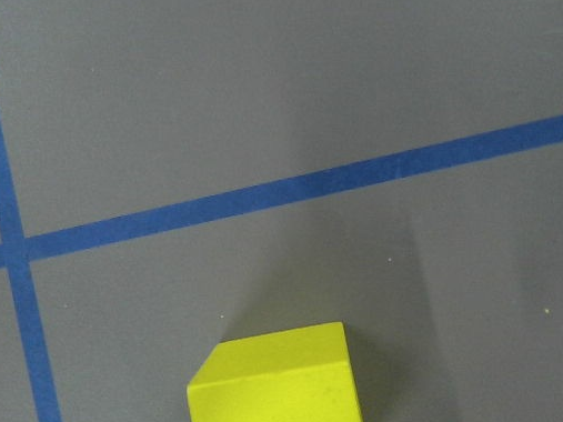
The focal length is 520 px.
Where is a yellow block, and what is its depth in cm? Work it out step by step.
Position in the image: (271, 391)
Edge pixels: (191, 415), (354, 386)
Span in the image = √((354 − 191)² + (415 − 386)²) = 166 px
Real span ≈ 5.0 cm
Depth = focal length × real span / span in the image = 520 × 5.0 / 166 = 15.7 cm
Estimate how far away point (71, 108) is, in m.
0.214
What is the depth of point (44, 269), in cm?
21.4
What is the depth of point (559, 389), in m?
0.195
